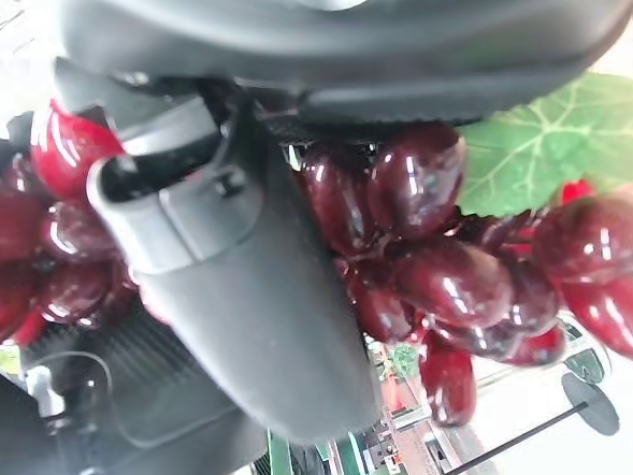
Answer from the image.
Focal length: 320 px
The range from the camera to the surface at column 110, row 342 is 131 millimetres.
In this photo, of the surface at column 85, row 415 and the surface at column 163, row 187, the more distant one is the surface at column 85, row 415.
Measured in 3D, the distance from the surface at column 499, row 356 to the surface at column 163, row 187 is 110 millimetres.
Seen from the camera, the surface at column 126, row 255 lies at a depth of 64 millimetres.
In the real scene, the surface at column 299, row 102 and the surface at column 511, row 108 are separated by 40 millimetres, point to point.
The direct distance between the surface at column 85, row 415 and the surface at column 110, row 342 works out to 29 millimetres.
